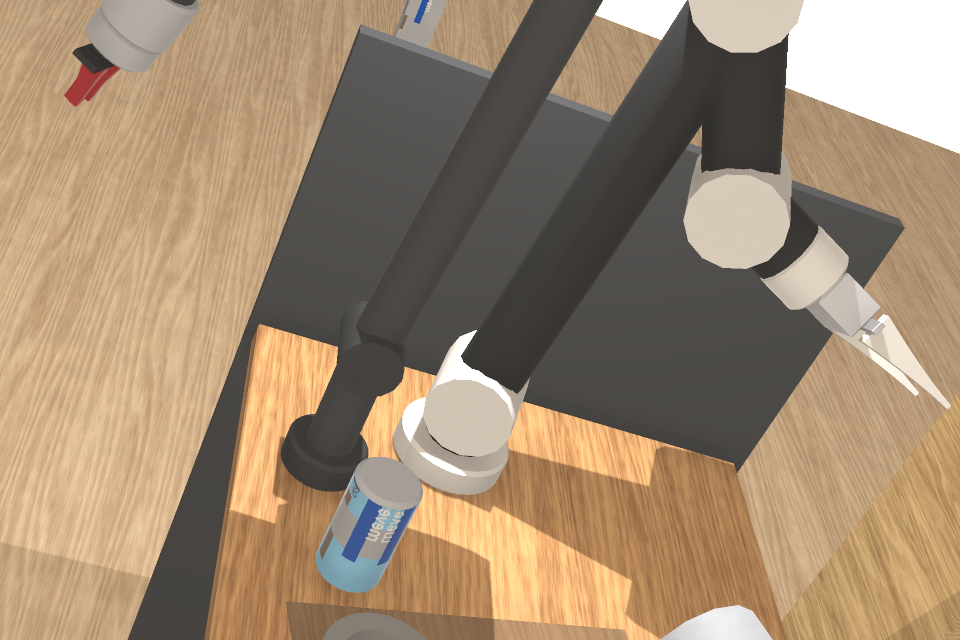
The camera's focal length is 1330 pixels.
(1) Would you say the point at (566,469) is behind the point at (12,83), depth-wise, from the camera's view? Return a boolean.
Solution: false
(2) If I'm looking through this camera, how far away is the can near (368,524)? Use a full sentence.
Solution: Looking through the camera, the can near (368,524) is about 3.9 feet away.
(3) What's the camera depth reading for the point at (233,48)? Use a full sentence.
Solution: The depth of the point at (233,48) is 13.1 feet.
(4) How far off is the can near (368,524) from the point at (233,48)? Use a full sentence.
Solution: The distance separating the point at (233,48) and the can near (368,524) is roughly 9.9 feet.
(5) How much distance separates the camera from the point at (439,77)? Use a full sentence.
Solution: From the viewpoint of this photo, the point at (439,77) is 4.5 feet away.
(6) Estimate depth: the point at (418,431). Use a full sentence.
Solution: Looking through the camera, the point at (418,431) is about 4.7 feet away.
(7) camera to the point at (334,425) distance pls
Use a full sentence.
Solution: The picture puts the point at (334,425) at a depth of 4.3 feet.
